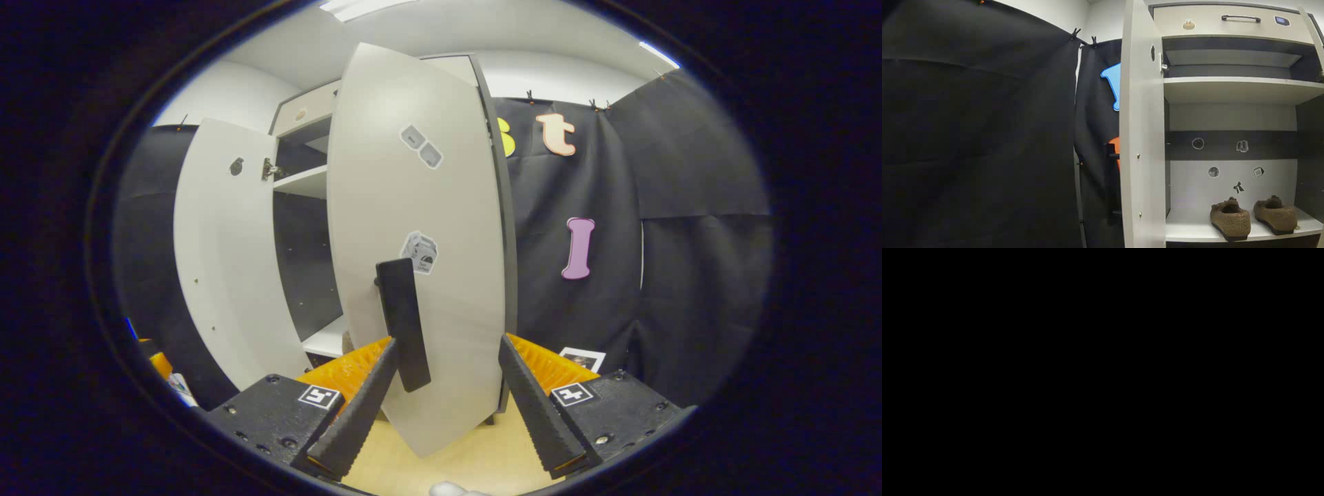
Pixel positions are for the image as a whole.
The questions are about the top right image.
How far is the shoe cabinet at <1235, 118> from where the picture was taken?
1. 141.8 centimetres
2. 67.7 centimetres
2. 67.7 centimetres
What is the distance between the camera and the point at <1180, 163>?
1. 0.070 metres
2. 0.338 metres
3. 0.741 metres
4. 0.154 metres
3. 0.741 metres
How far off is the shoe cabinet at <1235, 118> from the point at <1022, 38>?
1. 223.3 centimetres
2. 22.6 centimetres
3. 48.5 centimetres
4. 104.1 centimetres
4. 104.1 centimetres
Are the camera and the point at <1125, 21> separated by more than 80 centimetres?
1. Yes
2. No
2. No
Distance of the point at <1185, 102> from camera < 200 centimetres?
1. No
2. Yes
2. Yes
